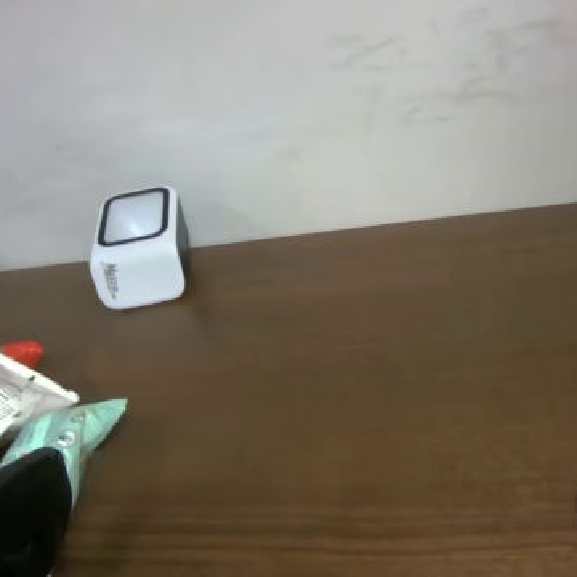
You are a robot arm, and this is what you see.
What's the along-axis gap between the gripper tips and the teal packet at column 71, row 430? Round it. 0.18 meters
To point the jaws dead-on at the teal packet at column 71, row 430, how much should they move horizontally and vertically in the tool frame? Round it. Left 0.16 meters, then down 0.14 meters
